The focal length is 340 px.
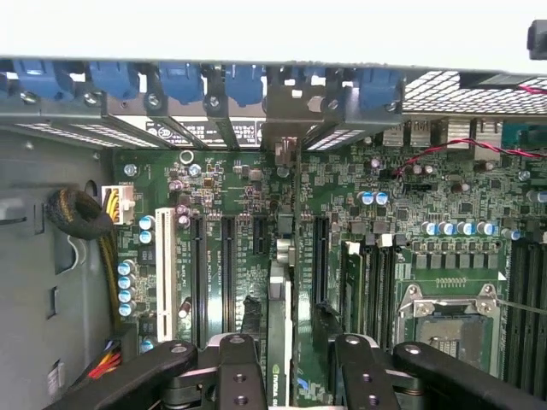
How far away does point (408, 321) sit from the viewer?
237 mm

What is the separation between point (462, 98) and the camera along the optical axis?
16.0 centimetres

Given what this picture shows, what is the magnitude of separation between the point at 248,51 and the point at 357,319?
202 millimetres

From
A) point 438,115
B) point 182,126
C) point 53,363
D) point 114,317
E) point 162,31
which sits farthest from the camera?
point 114,317

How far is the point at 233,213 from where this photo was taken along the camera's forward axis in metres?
0.226

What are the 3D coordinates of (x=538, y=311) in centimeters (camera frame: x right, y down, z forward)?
(18.7, 7.2, 23.4)

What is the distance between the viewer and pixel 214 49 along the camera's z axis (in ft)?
0.237

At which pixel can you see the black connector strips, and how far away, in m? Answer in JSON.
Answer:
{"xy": [226, 266], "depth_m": 0.227}

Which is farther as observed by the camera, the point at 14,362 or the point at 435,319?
the point at 435,319

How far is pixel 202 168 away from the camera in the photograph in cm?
22.3

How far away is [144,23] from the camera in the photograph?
0.233ft

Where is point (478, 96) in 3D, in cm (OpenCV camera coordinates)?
(9.5, -5.2, 15.4)

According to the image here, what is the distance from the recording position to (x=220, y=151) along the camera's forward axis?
0.730 ft

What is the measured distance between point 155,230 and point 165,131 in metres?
0.087

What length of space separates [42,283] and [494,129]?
0.856 ft

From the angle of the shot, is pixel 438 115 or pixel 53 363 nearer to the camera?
pixel 53 363

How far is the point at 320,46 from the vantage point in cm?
7.4

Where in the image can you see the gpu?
[279,325]

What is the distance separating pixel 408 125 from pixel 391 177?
3.5 cm
